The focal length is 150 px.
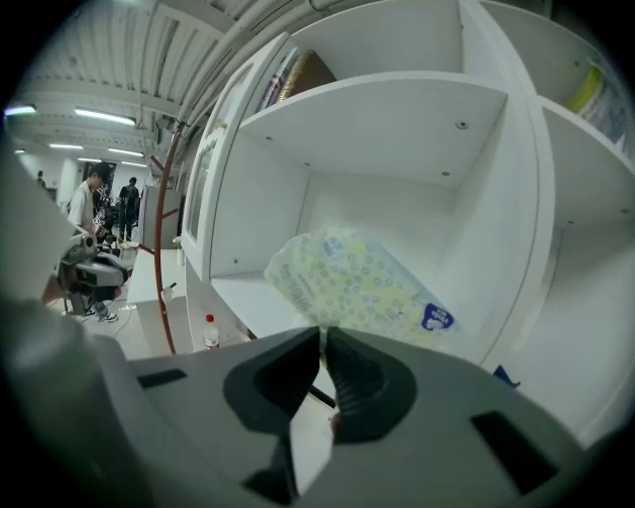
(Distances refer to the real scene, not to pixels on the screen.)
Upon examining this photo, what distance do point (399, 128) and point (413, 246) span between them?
0.728 ft

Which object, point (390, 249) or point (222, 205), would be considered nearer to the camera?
point (222, 205)

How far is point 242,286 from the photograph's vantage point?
11.57 inches

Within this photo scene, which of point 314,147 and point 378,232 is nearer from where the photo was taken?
point 314,147

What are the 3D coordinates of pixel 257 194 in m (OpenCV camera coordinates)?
(-0.134, -0.134, 0.318)

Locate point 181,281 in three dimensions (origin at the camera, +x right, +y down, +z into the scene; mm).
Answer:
(-1164, 236, 1048)

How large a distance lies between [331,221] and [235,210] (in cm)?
23.1

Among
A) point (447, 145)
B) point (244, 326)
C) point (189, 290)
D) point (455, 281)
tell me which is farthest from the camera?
point (244, 326)

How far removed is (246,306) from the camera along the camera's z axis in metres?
0.235

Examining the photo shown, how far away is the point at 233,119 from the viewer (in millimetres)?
214

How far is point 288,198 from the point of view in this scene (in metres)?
0.391

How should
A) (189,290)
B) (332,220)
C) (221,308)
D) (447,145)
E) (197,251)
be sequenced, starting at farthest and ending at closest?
(221,308) → (189,290) → (332,220) → (197,251) → (447,145)

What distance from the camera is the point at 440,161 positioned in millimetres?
174

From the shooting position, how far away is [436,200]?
0.830 ft

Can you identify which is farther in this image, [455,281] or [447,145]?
[455,281]

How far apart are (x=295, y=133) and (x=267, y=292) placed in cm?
30.6

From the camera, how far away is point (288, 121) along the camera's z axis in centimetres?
19.1

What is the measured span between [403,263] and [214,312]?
2.427ft

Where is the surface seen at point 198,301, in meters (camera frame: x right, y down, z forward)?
(-0.480, 0.192, 0.514)

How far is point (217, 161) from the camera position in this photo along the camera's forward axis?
22.9cm

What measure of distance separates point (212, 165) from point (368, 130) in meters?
0.291

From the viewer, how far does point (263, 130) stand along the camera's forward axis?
226 millimetres

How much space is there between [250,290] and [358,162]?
0.343 m
